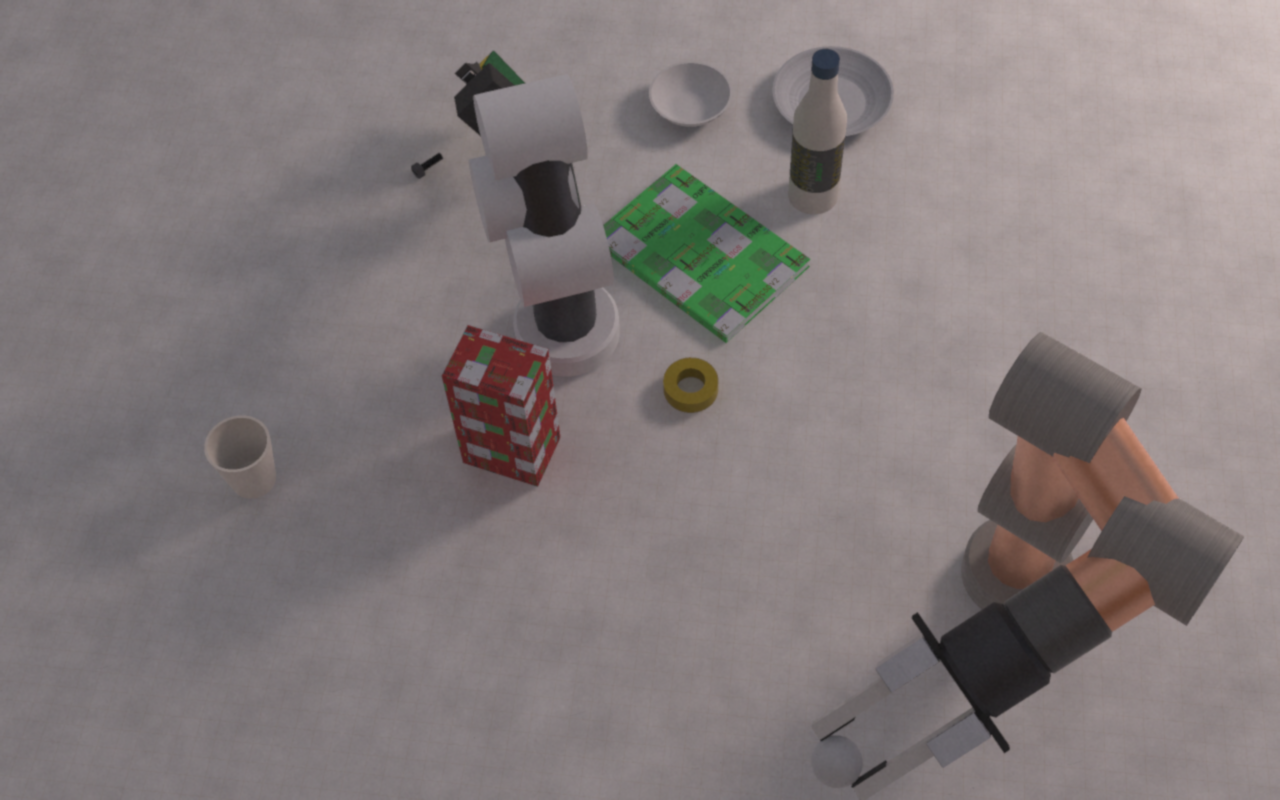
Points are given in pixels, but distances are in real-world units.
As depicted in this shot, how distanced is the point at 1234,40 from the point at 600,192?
831 mm

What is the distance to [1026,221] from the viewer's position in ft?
6.325

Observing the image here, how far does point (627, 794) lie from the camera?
157.7 cm

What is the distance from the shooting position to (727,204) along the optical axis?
76.20 inches

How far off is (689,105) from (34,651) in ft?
3.250

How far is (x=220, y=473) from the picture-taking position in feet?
5.608

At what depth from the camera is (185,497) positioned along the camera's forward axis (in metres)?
1.765

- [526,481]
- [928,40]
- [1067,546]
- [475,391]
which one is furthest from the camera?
[928,40]

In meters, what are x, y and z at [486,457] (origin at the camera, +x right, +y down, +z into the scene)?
(-0.164, 0.061, 1.744)

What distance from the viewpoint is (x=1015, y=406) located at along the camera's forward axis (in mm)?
1309

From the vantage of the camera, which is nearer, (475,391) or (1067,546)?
(1067,546)

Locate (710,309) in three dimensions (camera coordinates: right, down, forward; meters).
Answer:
(0.080, -0.103, 1.856)

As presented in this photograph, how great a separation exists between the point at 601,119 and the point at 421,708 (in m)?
0.787

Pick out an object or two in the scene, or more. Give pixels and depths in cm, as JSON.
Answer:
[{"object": "bolt", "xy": [425, 165], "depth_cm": 198.4}, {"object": "bottle", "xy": [818, 139], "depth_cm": 182.9}]

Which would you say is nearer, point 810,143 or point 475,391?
point 475,391

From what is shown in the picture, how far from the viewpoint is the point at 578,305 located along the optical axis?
5.788 feet

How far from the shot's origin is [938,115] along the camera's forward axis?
2.018 m

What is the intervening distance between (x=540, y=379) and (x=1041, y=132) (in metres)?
0.753
